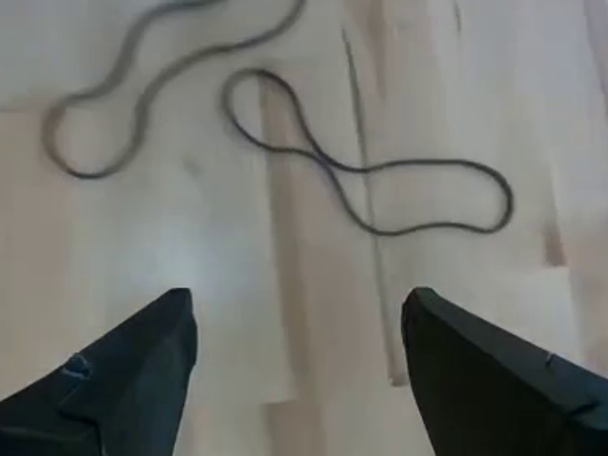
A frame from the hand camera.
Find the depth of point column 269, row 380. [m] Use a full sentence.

Point column 269, row 380 is at a depth of 0.229 metres.

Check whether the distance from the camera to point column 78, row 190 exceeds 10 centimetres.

Yes.

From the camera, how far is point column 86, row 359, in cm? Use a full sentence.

From where the picture was taken, point column 86, row 359 is about 7.1 centimetres away.

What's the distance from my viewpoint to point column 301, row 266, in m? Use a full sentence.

Seen from the camera, point column 301, row 266 lies at a depth of 0.236 metres.

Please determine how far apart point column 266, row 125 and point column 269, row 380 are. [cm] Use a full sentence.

The Euclidean distance from point column 266, row 125 to point column 269, row 380 measures 11.4 centimetres.

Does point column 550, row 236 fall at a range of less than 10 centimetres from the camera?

No.

